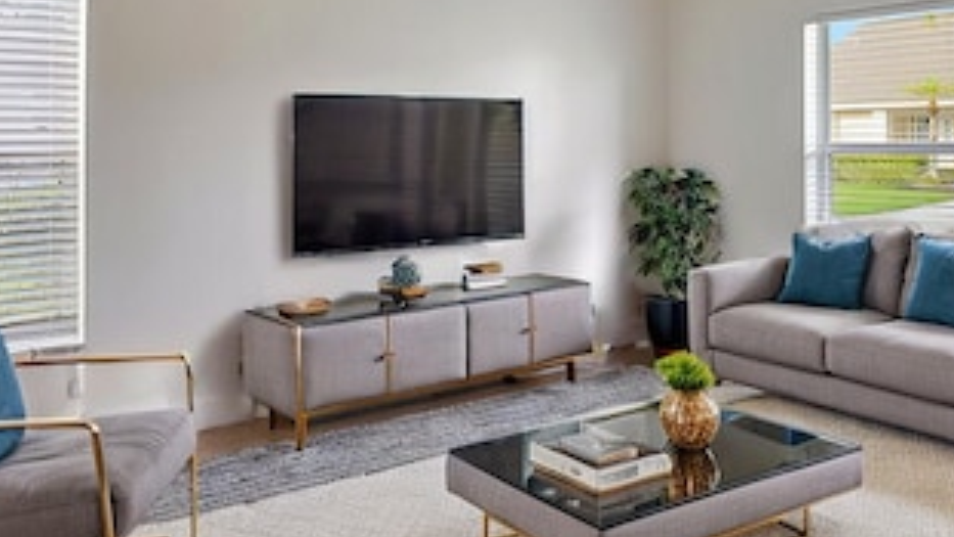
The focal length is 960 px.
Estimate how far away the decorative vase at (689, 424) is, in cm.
310.9
